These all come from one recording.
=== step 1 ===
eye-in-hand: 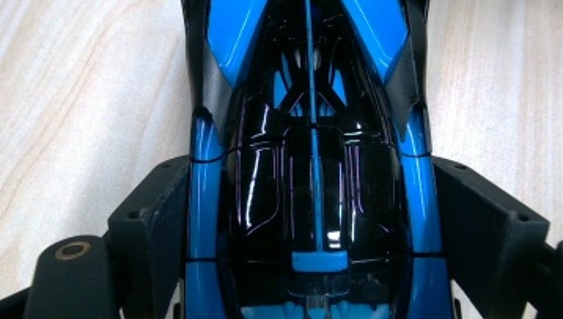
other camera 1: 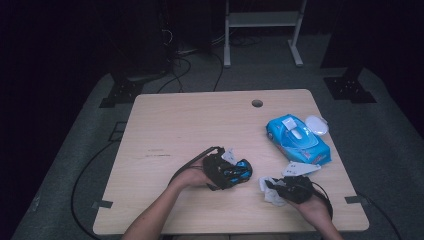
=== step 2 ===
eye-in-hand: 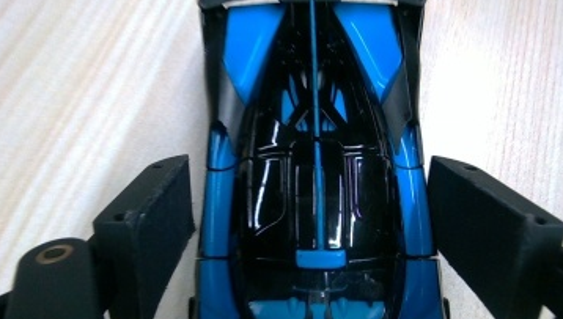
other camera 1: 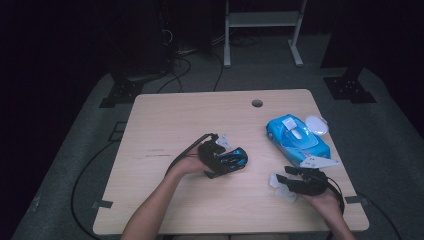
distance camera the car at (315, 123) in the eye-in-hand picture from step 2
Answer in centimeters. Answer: 8.3 cm
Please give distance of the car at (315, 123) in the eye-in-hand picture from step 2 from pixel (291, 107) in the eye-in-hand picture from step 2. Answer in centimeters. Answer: 0.7 cm
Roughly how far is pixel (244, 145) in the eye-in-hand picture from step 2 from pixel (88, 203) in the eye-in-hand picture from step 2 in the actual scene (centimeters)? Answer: 7.1 cm
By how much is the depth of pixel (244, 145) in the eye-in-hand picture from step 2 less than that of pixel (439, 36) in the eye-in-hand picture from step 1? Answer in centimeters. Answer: 3.9 cm
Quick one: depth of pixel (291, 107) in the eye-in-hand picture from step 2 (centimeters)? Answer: 8.5 cm
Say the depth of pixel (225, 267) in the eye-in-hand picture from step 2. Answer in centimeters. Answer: 7.9 cm
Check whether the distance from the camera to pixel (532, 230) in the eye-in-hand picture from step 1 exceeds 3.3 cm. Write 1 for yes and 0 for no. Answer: 1
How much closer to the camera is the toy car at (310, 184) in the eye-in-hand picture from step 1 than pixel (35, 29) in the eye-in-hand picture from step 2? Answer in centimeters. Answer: 7.0 cm
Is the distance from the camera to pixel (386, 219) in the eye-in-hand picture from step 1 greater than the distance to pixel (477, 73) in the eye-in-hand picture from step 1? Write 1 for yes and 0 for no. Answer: 0
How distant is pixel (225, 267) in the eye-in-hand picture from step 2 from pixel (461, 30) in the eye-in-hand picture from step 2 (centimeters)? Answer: 12.8 cm
